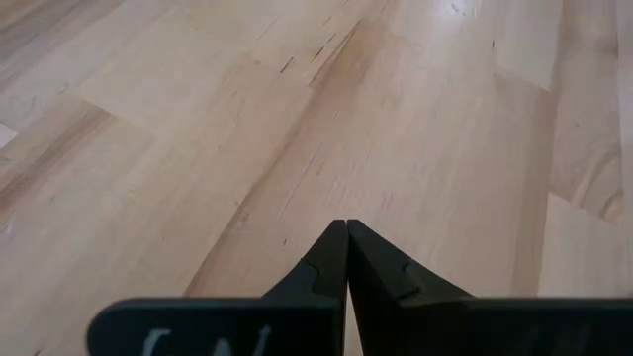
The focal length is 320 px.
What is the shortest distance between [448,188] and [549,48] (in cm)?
16.3

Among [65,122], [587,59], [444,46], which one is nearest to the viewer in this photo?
[65,122]

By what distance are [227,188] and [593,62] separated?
0.284 metres

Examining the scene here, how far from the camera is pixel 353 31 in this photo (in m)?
0.200

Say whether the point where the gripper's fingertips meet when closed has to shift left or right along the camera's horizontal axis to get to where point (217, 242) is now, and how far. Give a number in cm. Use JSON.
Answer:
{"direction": "left", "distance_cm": 5.1}

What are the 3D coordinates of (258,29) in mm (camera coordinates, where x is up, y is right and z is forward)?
(88, -35, 184)

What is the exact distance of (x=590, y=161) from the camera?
19.5 cm

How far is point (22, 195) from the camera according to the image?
0.401ft

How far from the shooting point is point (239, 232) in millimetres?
133

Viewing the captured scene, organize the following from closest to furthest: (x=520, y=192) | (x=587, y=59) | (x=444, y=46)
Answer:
(x=520, y=192)
(x=444, y=46)
(x=587, y=59)

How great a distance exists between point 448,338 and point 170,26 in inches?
7.64

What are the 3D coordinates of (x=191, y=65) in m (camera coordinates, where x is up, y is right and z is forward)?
(0.060, -0.066, 0.164)

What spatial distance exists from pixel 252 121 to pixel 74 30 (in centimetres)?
10.1

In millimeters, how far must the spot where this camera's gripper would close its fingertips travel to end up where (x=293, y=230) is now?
36

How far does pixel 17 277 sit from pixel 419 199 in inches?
6.46

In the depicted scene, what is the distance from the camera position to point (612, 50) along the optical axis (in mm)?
253

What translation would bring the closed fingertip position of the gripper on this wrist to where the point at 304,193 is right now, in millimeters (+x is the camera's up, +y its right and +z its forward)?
(14, -17, 37)

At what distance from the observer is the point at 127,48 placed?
16.0cm

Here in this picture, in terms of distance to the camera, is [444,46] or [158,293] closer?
[158,293]

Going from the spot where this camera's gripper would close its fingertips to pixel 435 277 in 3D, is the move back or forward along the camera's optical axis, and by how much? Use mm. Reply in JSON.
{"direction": "back", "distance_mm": 44}

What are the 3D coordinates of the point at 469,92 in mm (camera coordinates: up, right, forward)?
(55, 93, 198)

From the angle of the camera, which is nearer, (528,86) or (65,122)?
(65,122)

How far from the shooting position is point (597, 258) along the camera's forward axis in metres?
0.165

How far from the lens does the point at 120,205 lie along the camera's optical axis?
0.128 metres

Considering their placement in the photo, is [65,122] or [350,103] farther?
[350,103]

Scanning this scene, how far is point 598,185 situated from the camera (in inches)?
7.39

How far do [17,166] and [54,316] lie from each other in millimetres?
63
